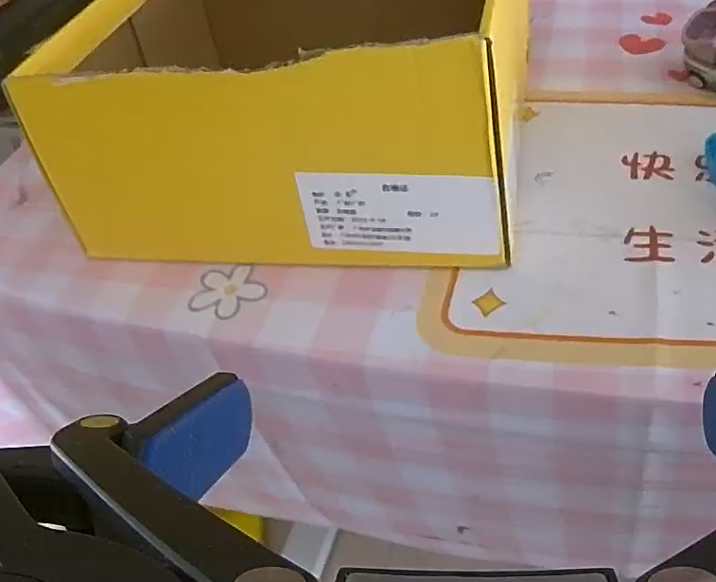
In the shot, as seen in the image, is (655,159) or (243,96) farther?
(655,159)

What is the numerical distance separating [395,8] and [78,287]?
0.280 meters

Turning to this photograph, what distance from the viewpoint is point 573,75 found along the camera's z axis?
0.426m

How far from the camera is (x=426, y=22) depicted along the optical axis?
0.466 meters

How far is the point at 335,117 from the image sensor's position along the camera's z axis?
277 millimetres

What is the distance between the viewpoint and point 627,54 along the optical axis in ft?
1.427

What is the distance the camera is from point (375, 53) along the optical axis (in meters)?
0.251

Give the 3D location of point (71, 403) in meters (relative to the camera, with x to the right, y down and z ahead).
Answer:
(-0.196, 0.079, 0.450)

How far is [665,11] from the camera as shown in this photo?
474 mm

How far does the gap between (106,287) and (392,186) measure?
172mm

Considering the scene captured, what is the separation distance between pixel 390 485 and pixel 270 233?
143 millimetres

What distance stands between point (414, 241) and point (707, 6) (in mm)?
351

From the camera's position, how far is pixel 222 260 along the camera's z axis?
35.6 cm

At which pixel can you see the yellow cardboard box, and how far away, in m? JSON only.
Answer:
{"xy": [278, 160], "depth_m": 0.299}

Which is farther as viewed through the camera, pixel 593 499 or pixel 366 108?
pixel 593 499

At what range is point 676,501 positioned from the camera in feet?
0.951

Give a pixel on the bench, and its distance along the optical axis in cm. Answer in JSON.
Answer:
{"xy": [570, 406], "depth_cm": 27.0}

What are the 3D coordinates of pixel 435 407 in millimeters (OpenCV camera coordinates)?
(32, 50, 299)

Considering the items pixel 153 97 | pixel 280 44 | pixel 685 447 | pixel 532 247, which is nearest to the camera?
pixel 685 447
